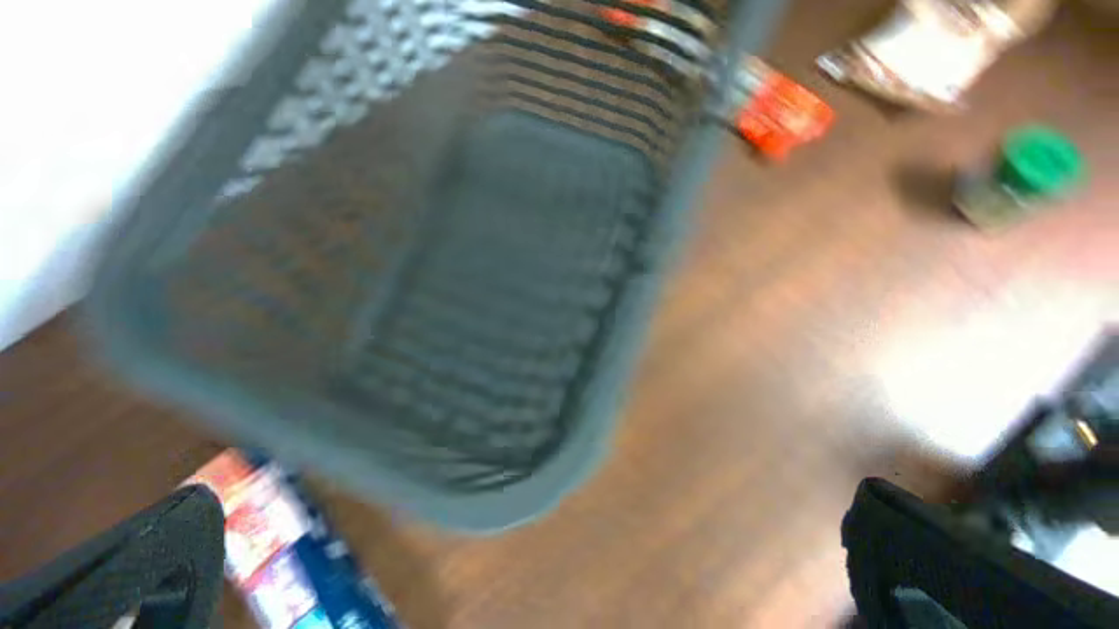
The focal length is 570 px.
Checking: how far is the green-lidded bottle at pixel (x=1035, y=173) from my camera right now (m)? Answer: around 0.52 m
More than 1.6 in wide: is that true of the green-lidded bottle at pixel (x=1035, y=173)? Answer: yep
